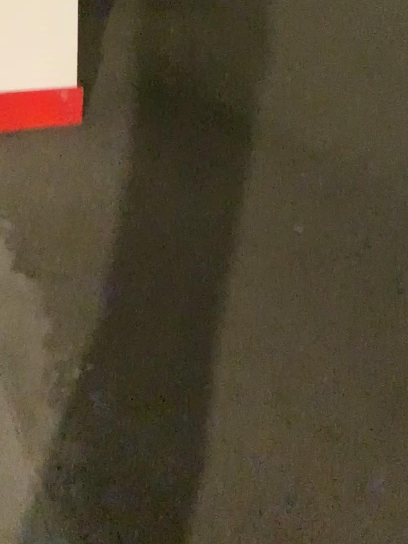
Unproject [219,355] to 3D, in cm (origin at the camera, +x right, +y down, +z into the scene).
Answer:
(4, 21, 204)

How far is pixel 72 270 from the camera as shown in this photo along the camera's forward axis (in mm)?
2202

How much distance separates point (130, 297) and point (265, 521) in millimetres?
736

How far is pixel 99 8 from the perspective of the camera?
13.5ft

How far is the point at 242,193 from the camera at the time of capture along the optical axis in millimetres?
2641

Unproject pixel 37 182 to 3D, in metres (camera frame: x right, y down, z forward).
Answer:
(-0.52, -0.28, 2.53)

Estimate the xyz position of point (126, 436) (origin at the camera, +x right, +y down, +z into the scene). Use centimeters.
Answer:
(-17, 35, 179)

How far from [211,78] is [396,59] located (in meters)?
1.11

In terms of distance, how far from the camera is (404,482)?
1791 mm

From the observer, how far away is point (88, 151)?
2.74 metres

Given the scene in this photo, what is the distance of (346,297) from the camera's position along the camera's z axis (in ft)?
7.54

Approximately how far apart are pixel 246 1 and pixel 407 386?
3022mm

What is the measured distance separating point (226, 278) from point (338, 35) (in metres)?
2.33

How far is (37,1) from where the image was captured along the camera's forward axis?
2.69 m

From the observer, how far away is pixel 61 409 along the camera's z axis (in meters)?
1.81

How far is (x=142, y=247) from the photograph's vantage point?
2339 mm
